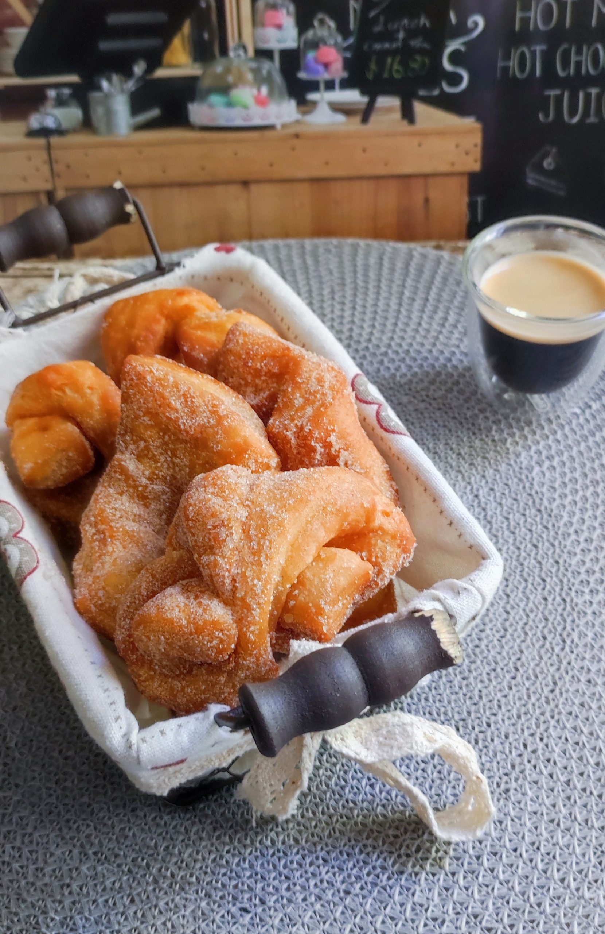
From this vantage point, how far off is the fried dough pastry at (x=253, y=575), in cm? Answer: about 46.2 centimeters
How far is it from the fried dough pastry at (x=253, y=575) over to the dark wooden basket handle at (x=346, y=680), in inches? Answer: about 2.2 inches
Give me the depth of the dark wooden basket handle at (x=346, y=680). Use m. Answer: about 0.444 meters
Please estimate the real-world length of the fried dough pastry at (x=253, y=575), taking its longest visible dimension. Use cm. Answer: about 12.6 centimeters
